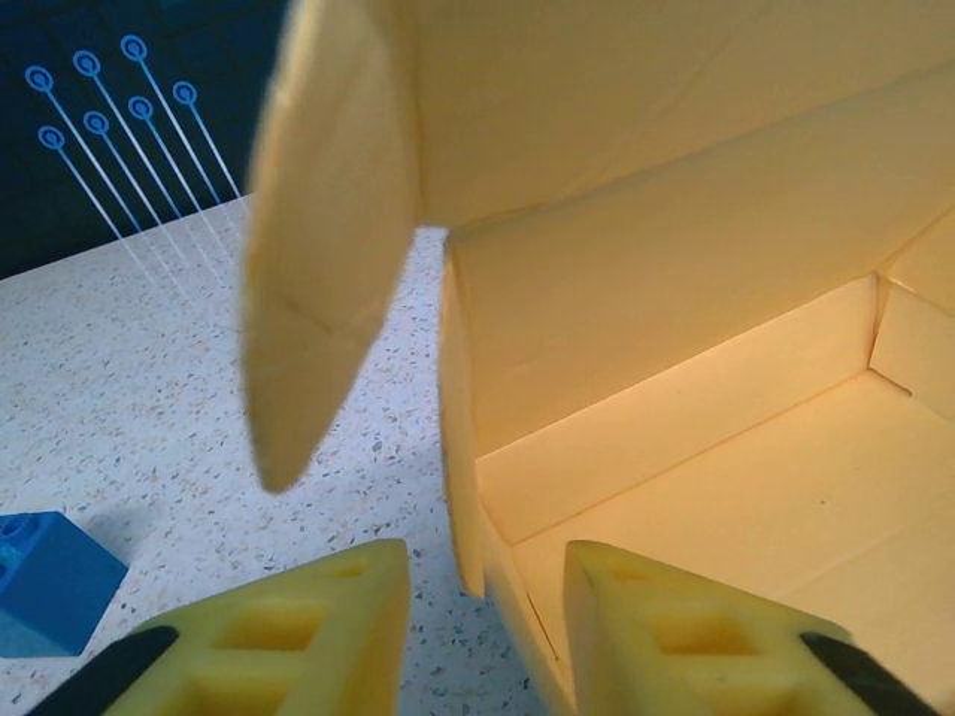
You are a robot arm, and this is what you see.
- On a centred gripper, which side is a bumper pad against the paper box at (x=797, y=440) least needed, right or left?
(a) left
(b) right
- a
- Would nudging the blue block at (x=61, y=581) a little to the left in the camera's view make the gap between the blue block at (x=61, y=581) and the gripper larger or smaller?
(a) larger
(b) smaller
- a
